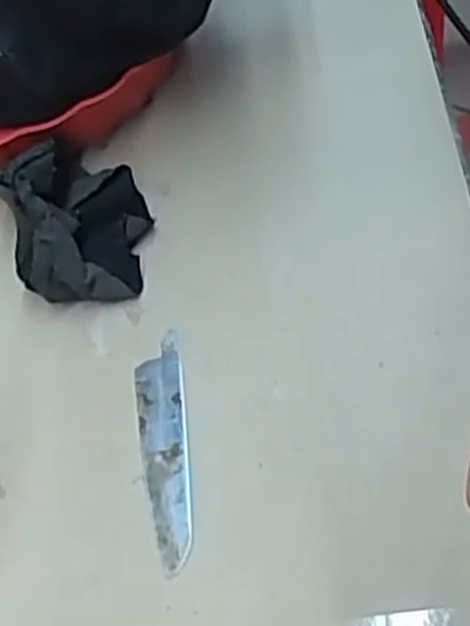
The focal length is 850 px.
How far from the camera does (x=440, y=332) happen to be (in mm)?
373

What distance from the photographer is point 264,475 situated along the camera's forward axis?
0.36m

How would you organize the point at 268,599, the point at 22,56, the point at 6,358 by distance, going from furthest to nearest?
the point at 22,56 → the point at 6,358 → the point at 268,599

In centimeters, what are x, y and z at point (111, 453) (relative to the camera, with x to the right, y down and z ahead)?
(-5.2, 5.8, 37.8)

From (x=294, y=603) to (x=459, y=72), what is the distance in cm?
95.4

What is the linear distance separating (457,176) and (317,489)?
0.585 ft

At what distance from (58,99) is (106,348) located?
16.1 centimetres

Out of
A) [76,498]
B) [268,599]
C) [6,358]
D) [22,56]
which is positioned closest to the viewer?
[268,599]

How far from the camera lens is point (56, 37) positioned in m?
0.45

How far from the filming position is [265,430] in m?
0.37

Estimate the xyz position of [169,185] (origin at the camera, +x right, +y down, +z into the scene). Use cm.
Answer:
(-3.5, -6.8, 45.3)

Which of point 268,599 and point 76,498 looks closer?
point 268,599

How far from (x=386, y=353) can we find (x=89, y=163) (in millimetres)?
199

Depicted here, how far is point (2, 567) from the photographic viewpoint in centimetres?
35.7

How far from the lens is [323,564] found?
13.18 inches

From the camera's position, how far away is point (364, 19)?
503mm

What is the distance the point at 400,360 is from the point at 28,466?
166mm

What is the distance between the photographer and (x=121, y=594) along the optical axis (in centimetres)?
34.2

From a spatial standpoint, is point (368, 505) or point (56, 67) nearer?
point (368, 505)

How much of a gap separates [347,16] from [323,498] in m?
0.30

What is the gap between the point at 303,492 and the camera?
1.151 ft

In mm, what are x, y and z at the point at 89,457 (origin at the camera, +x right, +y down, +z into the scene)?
(-61, 60, 379)
